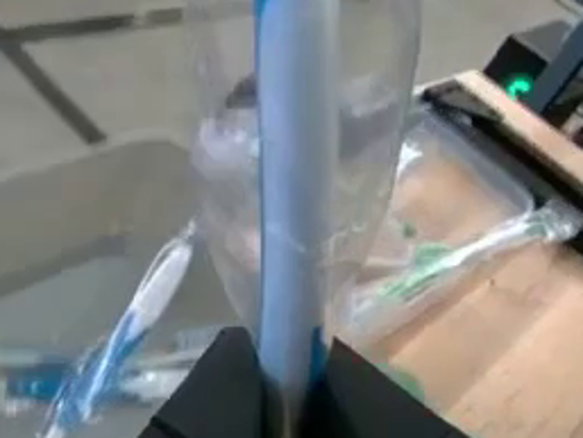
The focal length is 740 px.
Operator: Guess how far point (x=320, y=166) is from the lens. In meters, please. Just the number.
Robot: 0.082
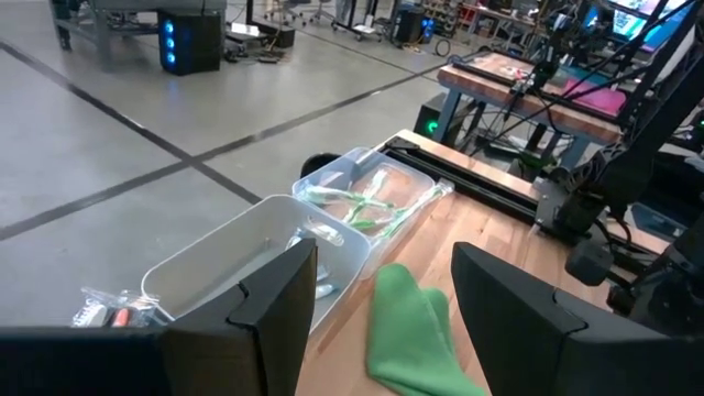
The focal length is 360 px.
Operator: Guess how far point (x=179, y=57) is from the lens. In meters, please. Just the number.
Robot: 3.059
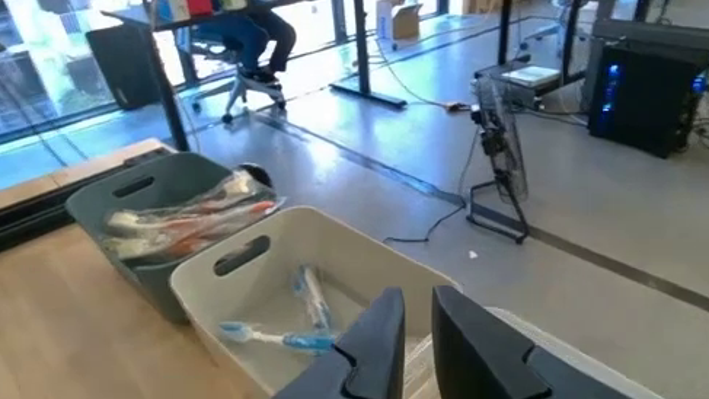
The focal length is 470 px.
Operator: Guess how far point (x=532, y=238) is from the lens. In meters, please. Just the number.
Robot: 1.855
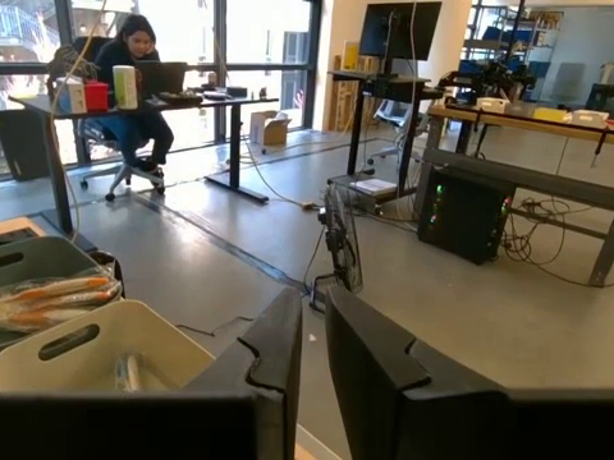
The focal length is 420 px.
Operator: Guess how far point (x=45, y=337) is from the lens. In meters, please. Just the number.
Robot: 0.355
